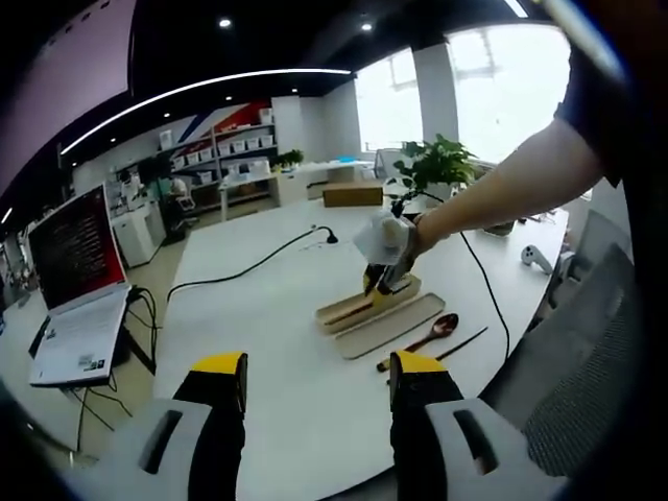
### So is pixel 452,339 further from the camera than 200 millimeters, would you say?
yes

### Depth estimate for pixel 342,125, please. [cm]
roughly 483.6 centimeters

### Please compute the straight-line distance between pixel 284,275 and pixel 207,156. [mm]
roughly 5598 millimeters

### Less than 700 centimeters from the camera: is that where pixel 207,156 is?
yes

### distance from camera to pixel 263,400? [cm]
roughly 26.4 centimeters

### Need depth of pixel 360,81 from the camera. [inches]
roughly 147.5 inches

